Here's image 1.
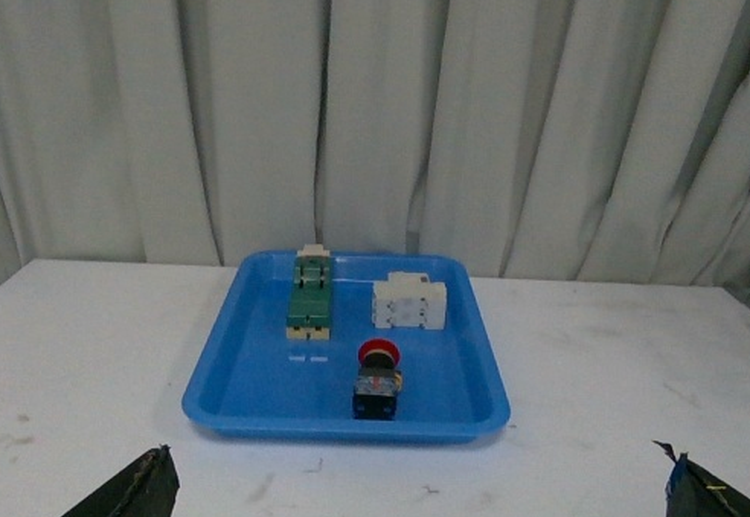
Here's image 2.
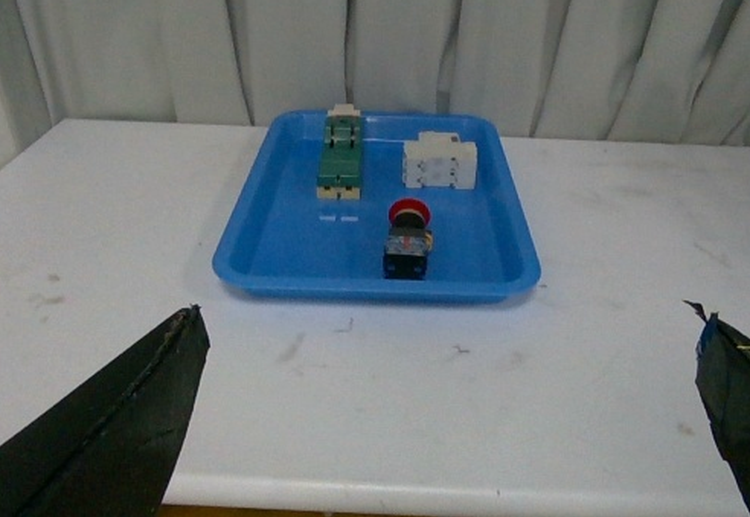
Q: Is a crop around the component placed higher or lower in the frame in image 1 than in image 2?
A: Lower.
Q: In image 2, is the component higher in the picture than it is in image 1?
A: Yes.
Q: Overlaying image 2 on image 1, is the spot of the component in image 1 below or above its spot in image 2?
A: Below.
